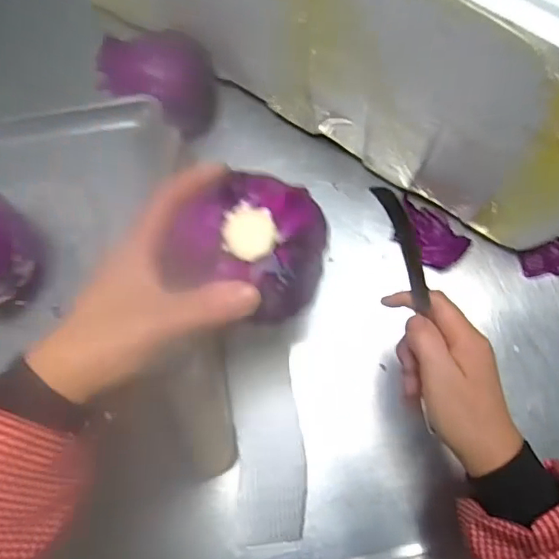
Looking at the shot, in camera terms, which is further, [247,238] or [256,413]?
[256,413]

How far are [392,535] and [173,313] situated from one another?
1.115 feet

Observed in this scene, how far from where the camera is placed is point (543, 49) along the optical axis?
0.843 feet

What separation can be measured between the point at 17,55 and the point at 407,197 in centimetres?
52.3

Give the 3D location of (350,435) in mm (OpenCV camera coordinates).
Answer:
(71, 155, 507)

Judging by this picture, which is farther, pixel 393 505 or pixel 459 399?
pixel 393 505

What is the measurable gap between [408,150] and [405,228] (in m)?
0.134

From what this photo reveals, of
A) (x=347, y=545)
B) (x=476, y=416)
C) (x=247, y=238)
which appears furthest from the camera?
(x=347, y=545)

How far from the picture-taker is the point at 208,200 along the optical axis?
0.296 meters

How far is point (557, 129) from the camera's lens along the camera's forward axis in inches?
11.94

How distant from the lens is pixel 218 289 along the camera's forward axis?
11.00 inches

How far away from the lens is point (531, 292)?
0.508m

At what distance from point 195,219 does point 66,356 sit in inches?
3.80

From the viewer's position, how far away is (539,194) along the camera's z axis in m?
0.388

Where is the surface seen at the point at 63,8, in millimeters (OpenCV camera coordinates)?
(-271, -344, 683)

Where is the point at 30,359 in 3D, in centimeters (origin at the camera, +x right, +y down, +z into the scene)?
(-12.6, 4.1, 28.0)

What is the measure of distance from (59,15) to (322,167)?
0.400m

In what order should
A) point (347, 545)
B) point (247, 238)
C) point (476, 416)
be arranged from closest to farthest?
point (247, 238) → point (476, 416) → point (347, 545)

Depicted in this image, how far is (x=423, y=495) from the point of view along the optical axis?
491 millimetres

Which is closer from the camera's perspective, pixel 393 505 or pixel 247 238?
pixel 247 238

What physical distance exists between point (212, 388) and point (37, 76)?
0.493 metres

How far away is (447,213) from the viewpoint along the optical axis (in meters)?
0.524

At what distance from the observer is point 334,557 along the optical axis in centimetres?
48.0
